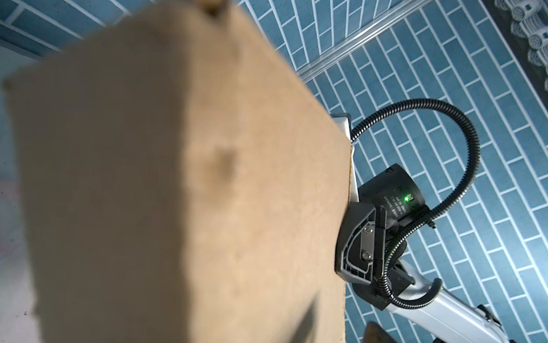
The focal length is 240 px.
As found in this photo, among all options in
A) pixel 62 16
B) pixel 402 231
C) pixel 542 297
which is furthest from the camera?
pixel 542 297

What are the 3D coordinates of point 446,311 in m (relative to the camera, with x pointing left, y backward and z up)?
(-0.242, -0.332, -0.184)

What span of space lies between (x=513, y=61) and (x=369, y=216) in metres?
0.782

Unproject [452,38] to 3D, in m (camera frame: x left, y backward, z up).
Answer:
(-0.494, -0.732, 0.340)

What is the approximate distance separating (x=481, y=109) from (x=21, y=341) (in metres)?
1.000

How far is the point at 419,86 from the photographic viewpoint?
0.752m

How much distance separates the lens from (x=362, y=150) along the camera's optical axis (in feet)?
2.543

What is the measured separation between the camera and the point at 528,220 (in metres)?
0.664

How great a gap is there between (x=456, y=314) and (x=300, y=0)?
597mm

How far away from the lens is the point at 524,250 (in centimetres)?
66.3

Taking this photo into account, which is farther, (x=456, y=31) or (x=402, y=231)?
(x=456, y=31)

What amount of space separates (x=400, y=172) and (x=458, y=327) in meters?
0.239

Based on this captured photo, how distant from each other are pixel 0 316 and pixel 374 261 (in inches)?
13.70

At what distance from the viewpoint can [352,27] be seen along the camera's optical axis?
2.425ft

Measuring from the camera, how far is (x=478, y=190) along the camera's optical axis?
2.297 feet

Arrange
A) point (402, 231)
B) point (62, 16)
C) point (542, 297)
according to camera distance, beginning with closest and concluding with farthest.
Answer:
1. point (402, 231)
2. point (62, 16)
3. point (542, 297)

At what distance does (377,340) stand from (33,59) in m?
0.523

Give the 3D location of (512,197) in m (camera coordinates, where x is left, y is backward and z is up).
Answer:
(-0.642, -0.678, -0.068)

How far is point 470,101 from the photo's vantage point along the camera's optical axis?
0.715m

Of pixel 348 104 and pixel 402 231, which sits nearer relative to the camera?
pixel 402 231

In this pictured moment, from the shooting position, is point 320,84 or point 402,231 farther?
point 320,84

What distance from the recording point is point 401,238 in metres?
0.280

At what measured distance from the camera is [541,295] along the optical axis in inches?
25.54
